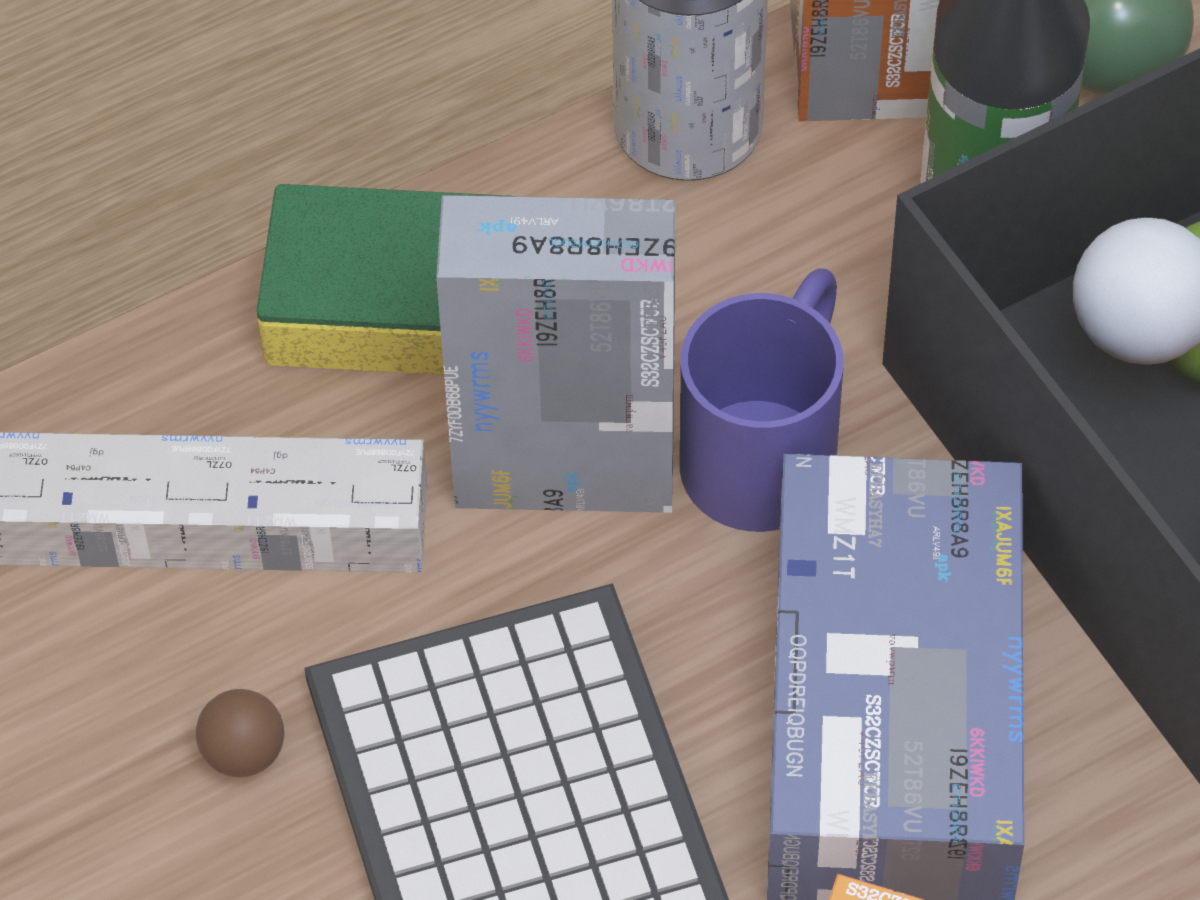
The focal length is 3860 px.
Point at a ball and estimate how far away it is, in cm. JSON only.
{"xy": [1141, 291], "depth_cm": 153.1}
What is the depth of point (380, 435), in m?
1.626
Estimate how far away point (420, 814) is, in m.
1.513
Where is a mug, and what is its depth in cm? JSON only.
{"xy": [758, 382], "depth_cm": 161.7}
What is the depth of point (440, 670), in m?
1.544
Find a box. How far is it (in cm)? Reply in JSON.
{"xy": [559, 351], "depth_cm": 150.6}
